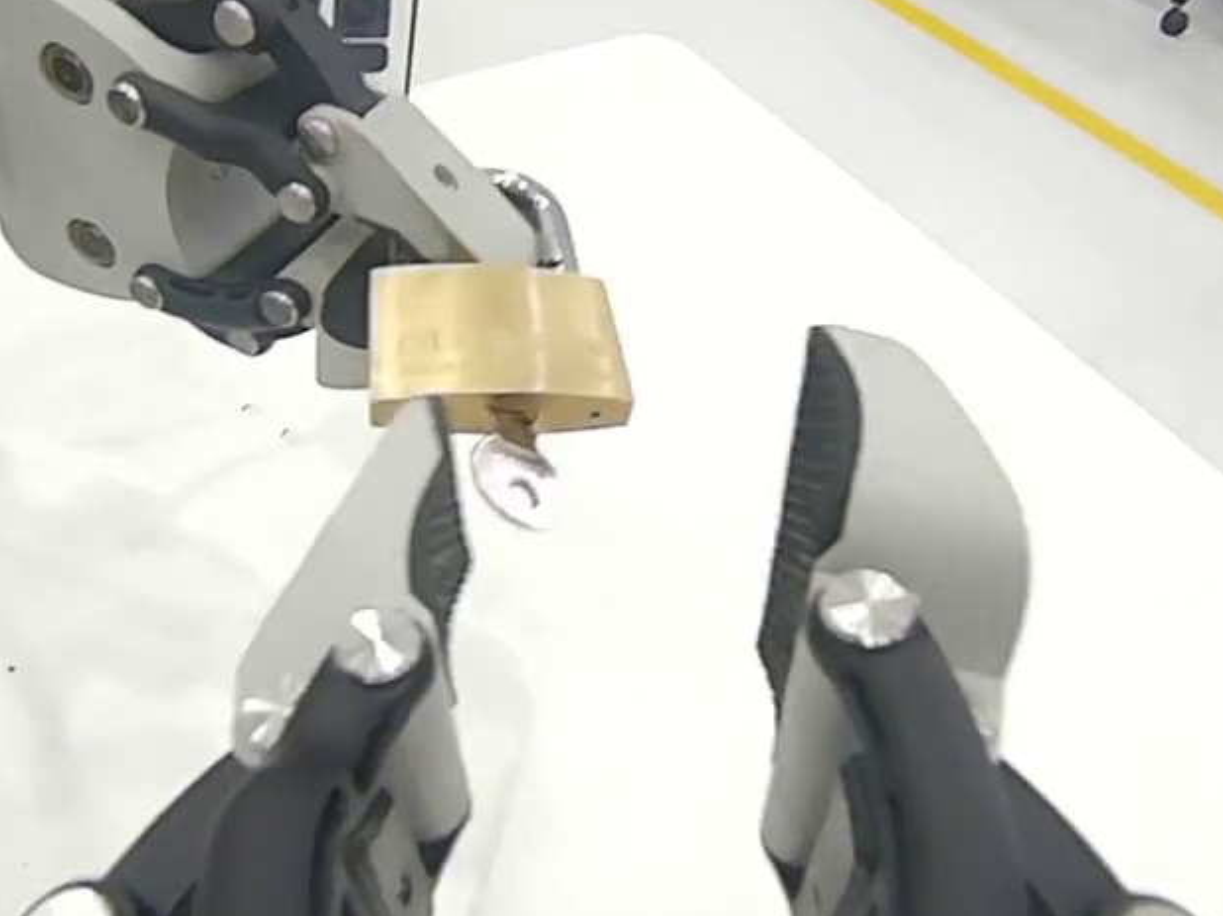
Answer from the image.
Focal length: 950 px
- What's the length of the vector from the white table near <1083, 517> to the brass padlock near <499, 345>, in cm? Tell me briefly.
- Close to 31.2 centimetres.
